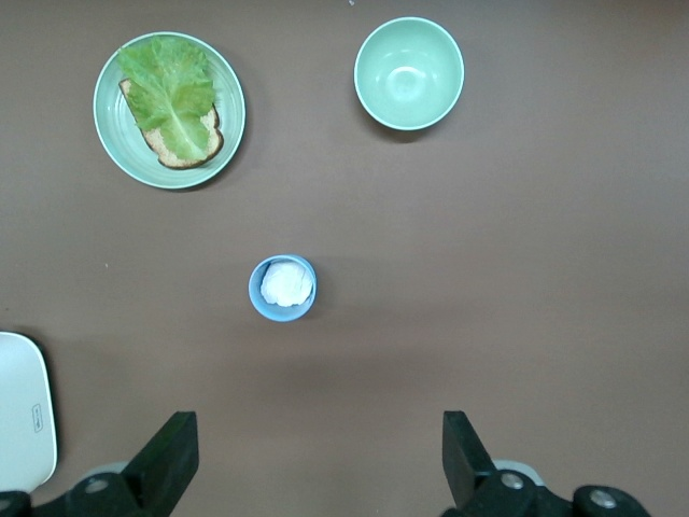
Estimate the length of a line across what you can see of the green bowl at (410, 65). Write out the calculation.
Real size ≈ 13.5 cm
Opposite edges: (354, 73), (463, 73)
Size in the image = 463 - 354 = 109 px
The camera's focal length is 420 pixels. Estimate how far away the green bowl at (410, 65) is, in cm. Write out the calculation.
Depth = focal length · real size / size in the image = 420 · 13.5 / 109 = 52.0 cm
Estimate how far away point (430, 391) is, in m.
0.610
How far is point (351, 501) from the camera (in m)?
0.630
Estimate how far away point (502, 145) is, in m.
0.572
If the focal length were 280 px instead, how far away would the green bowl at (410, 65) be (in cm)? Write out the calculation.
Depth = focal length · real size / size in the image = 280 · 13.5 / 109 = 34.7 cm
